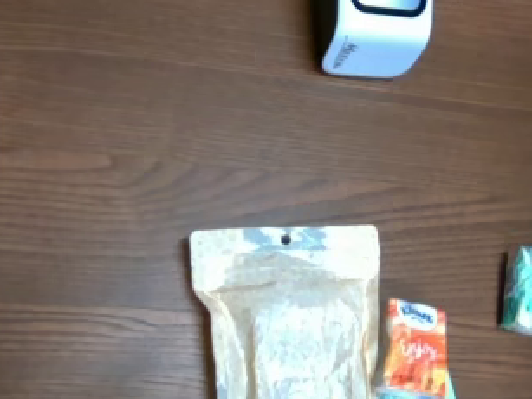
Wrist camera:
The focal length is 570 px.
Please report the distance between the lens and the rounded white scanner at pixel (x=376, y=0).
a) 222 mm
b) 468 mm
b)
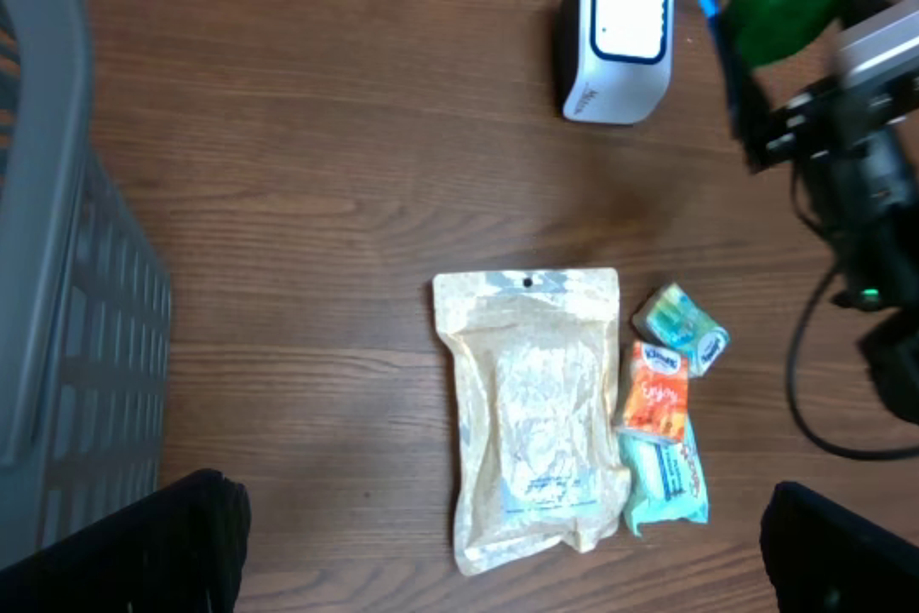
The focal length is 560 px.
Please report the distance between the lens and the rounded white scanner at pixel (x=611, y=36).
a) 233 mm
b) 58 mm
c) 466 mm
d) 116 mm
c)
